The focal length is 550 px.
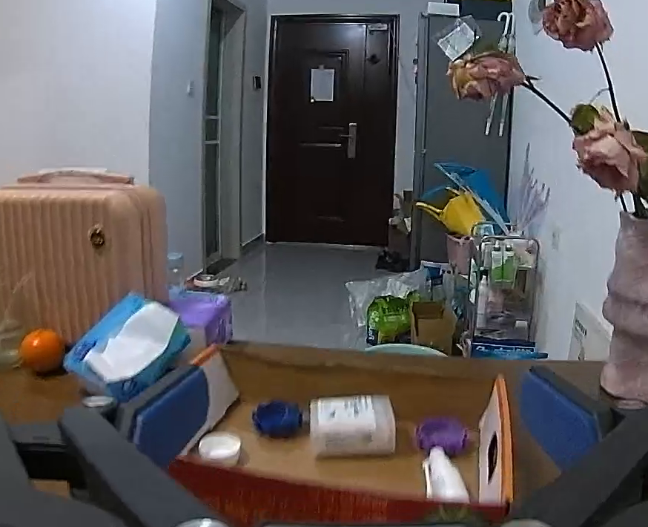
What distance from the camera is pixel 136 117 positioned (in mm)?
2843

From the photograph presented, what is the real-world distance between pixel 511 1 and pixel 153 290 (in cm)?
285.1

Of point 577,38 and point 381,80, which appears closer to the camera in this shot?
point 577,38

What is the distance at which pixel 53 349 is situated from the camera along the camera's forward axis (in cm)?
68.2

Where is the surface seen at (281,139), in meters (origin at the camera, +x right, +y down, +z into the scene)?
(-0.397, -1.128, 4.959)

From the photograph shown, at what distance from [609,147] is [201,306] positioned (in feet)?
1.888

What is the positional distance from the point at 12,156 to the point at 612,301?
3387mm

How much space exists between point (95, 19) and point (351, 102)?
2.569 meters

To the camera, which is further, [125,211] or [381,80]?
[381,80]

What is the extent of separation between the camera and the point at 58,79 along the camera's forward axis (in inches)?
112.56

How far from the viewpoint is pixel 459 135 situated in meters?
3.050

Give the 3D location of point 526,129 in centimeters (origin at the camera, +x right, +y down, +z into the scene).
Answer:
(100.0, -66.5, 256.7)

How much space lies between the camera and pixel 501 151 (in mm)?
3026

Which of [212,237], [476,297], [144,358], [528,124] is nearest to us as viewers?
[144,358]

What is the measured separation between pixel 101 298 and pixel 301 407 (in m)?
0.317

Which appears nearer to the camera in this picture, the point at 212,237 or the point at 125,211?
the point at 125,211

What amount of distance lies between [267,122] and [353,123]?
0.790 m

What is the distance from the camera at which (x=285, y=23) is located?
4.716 metres

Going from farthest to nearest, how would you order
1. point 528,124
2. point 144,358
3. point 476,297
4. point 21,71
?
point 21,71 > point 528,124 > point 476,297 > point 144,358

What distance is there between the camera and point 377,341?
9.093 ft

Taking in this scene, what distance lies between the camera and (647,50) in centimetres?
102.7

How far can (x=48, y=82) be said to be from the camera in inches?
113.16

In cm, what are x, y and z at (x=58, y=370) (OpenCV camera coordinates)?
(-37.0, 14.9, 69.5)
